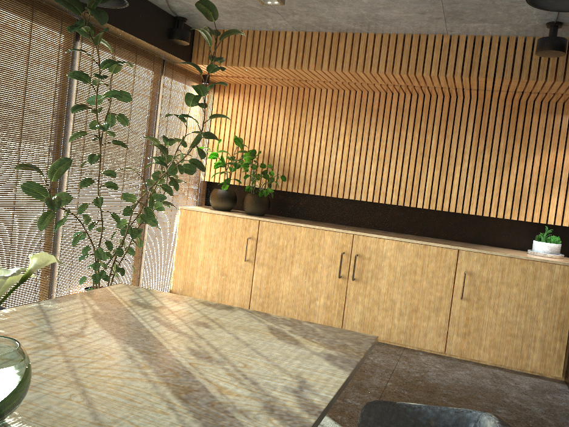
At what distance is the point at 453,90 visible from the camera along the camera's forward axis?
20.7ft

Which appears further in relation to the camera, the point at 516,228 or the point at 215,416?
the point at 516,228

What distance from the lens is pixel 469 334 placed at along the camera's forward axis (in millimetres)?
6109

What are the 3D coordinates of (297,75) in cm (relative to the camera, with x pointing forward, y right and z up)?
(659, 16, 168)

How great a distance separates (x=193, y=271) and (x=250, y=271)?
2.74 ft

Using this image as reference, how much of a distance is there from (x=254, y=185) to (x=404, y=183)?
6.85 feet

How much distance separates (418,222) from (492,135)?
1419 mm

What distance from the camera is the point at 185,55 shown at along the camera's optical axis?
6512 mm

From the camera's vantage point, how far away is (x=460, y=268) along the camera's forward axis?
6126mm

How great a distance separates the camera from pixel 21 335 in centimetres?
250

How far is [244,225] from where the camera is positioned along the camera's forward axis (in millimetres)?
7014

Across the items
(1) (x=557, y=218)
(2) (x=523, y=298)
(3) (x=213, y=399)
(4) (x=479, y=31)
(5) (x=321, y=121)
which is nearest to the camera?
(3) (x=213, y=399)

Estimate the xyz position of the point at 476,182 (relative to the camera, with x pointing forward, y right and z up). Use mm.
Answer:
(6622, 2357, 378)

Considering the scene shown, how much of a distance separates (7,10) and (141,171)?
2.39 metres

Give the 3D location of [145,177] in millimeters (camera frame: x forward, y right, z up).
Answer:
(6490, -1668, 436)

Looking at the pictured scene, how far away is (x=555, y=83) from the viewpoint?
537 cm

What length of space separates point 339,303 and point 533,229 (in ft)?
8.31

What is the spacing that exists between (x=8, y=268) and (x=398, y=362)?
3.94 m

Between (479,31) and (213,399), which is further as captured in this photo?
(479,31)

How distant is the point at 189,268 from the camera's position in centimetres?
729

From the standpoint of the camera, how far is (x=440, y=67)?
18.5 ft

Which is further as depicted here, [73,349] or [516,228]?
[516,228]

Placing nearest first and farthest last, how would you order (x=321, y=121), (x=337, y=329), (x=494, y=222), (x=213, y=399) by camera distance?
(x=213, y=399), (x=337, y=329), (x=494, y=222), (x=321, y=121)
